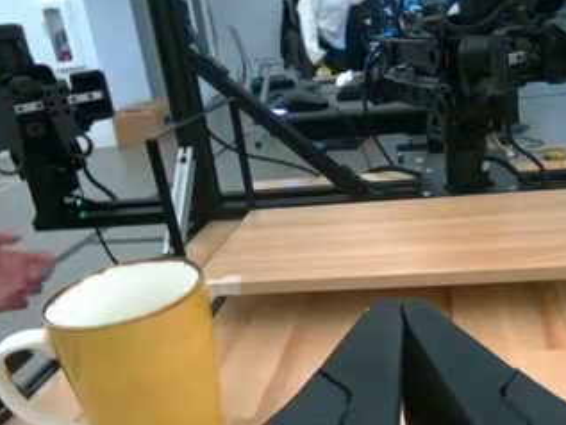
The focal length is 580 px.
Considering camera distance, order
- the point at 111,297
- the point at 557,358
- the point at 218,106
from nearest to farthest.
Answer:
the point at 111,297, the point at 557,358, the point at 218,106

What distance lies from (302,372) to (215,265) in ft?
0.520

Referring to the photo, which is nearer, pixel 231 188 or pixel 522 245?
pixel 522 245

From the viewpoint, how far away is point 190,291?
1.128 ft

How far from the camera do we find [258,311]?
55.8 cm

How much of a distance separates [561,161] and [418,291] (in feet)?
1.252

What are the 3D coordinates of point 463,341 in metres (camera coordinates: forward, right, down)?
(0.082, 0.026, 0.019)

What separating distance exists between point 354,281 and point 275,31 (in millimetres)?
5164

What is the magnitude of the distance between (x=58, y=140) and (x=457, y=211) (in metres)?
0.562

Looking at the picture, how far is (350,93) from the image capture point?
1.284 m

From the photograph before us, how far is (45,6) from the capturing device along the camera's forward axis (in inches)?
203.16

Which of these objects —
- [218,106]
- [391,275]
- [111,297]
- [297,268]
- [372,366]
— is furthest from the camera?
[218,106]

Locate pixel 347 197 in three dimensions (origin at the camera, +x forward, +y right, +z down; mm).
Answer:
(788, 90, -20)

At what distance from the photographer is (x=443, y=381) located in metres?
0.072

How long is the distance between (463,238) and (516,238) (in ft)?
0.160

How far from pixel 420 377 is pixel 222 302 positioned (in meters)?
0.515

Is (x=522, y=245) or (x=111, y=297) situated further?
(x=522, y=245)

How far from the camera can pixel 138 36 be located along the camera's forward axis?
5.787m

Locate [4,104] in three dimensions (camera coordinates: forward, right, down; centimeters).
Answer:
(80.5, -36.0, -14.1)

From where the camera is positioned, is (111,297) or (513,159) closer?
(111,297)

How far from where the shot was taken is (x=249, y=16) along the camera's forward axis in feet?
17.542

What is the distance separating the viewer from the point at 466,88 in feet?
2.195

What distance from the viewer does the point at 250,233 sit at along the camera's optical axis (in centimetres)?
63.8
